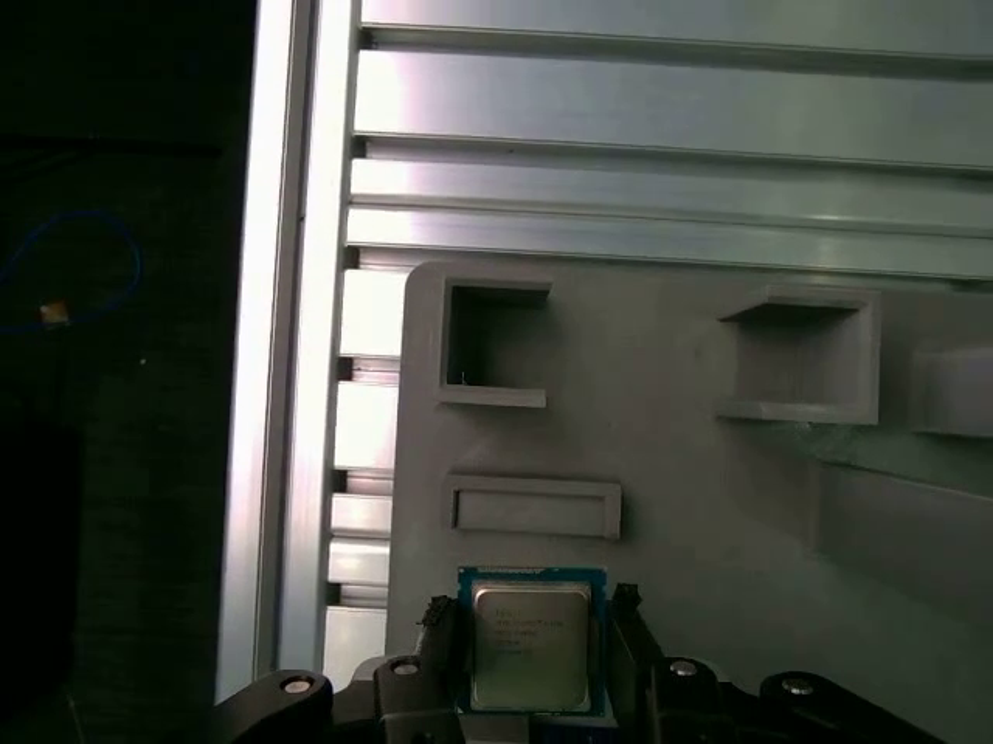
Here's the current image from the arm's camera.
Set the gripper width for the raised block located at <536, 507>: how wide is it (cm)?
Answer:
1.9 cm
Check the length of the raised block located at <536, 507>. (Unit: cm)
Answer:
5.7 cm
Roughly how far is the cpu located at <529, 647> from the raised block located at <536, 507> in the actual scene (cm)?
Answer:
6.5 cm
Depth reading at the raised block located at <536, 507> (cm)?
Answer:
20.2 cm
